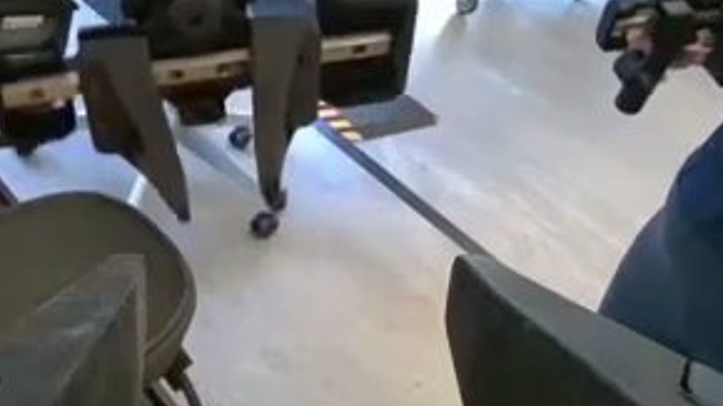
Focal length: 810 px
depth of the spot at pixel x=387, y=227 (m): 2.38
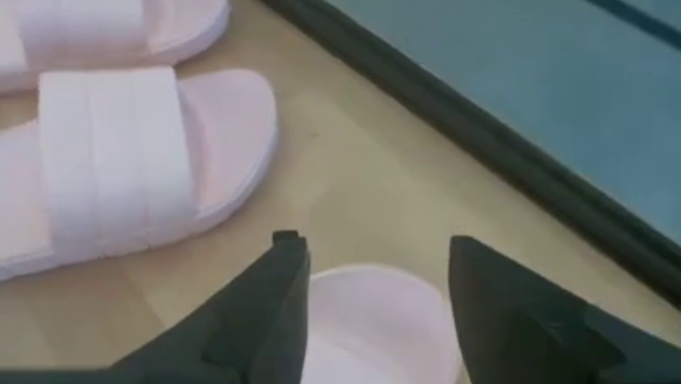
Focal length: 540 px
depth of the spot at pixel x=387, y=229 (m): 0.30
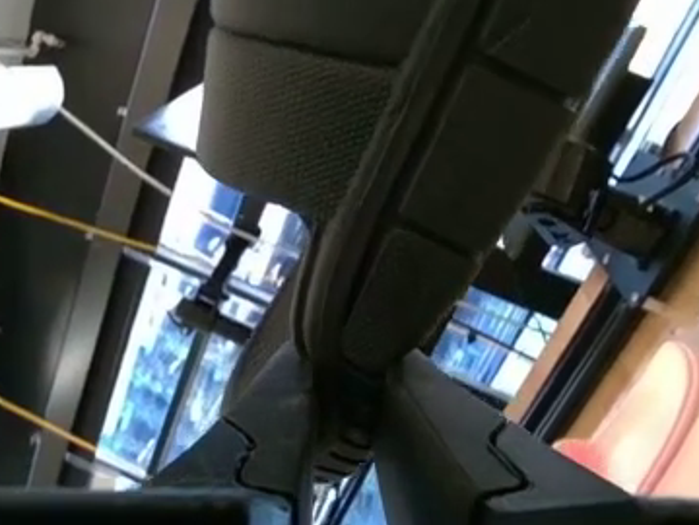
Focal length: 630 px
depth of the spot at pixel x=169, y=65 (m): 3.10
